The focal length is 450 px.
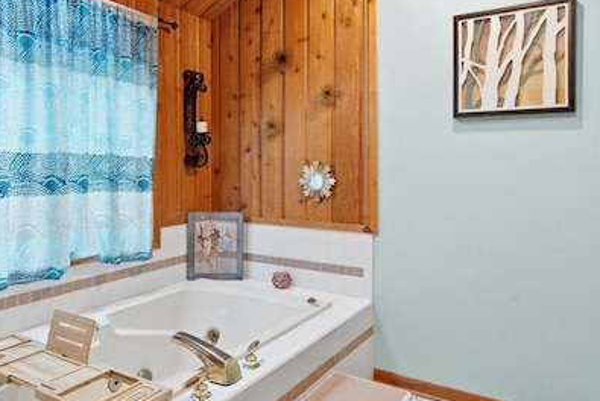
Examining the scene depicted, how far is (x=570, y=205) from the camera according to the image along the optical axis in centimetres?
216

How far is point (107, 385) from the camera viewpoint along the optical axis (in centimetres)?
155

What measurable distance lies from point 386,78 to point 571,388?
179 cm

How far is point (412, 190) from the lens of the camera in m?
2.54

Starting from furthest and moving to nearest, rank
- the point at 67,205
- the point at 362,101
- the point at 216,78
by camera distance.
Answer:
the point at 216,78, the point at 362,101, the point at 67,205

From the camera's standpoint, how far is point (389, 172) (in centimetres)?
260

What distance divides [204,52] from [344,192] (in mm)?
1390

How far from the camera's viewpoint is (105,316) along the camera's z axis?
2.30m

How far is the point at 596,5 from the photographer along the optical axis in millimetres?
2032

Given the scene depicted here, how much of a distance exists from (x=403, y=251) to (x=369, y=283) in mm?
282

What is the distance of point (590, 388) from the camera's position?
2181mm

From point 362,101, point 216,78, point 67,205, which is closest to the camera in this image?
point 67,205

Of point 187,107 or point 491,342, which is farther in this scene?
point 187,107

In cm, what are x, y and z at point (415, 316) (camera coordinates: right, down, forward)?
(64, 64, 258)

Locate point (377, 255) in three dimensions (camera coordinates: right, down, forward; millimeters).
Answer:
(447, 315, 2667)

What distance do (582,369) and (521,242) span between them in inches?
24.5

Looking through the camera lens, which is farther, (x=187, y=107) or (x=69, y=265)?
(x=187, y=107)

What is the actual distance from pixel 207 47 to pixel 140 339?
1.94 metres

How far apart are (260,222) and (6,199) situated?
4.99ft

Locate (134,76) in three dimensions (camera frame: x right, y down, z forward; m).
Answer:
(-0.93, -0.70, 2.44)

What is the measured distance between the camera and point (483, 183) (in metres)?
2.35

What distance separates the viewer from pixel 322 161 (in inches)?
110

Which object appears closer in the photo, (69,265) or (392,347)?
(69,265)
